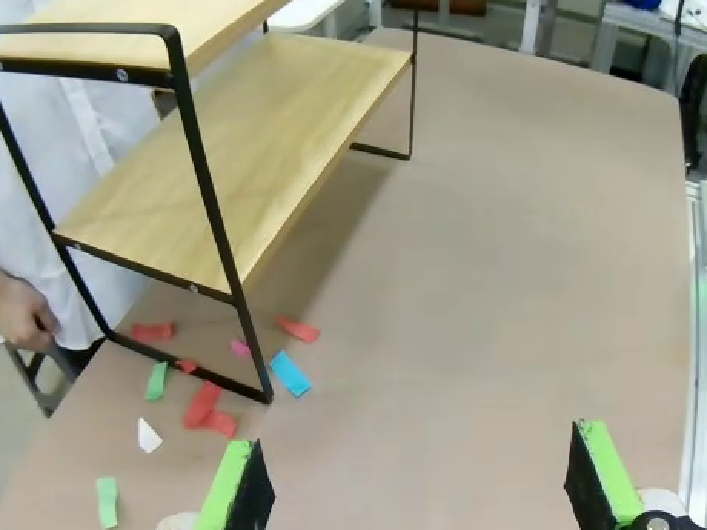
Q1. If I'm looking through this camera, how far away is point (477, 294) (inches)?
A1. 23.4 in

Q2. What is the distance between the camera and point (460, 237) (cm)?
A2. 65.3 cm

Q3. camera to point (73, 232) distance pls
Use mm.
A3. 449 mm

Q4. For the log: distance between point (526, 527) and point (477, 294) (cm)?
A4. 25.8 cm

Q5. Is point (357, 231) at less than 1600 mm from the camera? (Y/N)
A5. Y

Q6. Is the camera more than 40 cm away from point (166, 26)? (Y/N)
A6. N

